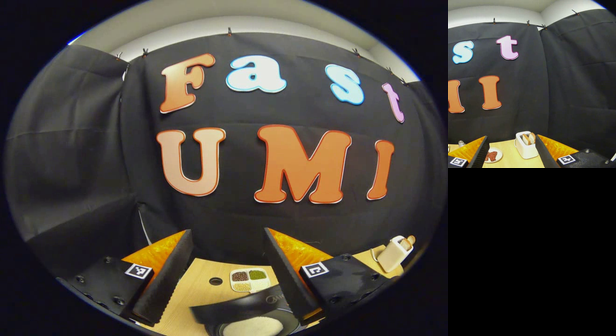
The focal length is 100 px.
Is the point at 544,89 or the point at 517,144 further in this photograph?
the point at 544,89

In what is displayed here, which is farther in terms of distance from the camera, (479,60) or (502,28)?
(502,28)

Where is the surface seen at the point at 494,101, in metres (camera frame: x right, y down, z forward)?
(-0.296, 0.152, 0.711)

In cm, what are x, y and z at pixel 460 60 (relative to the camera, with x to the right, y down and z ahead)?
(-53.8, -23.1, 58.9)

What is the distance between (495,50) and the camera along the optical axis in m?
0.717

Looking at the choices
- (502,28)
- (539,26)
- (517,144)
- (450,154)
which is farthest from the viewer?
(539,26)

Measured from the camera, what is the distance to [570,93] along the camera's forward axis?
0.768 metres

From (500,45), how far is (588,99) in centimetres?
85.2

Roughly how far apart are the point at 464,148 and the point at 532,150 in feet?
1.836

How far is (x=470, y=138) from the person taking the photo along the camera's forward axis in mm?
602

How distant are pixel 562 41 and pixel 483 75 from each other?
76.5cm

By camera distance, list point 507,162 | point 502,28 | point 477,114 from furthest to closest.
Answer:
1. point 502,28
2. point 477,114
3. point 507,162

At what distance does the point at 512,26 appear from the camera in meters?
0.788

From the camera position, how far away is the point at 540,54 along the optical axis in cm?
92.6

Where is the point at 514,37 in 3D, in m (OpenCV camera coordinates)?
(-0.133, -0.507, 0.810)

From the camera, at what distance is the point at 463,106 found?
596mm

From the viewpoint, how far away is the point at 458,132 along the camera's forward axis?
0.558m

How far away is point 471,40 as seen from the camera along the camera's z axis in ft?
2.033

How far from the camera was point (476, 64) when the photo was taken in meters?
0.642

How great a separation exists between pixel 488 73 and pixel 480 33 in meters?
0.426

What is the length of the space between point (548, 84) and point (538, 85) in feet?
0.383

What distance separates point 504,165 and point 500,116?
46.4 centimetres

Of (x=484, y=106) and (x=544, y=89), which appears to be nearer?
(x=484, y=106)
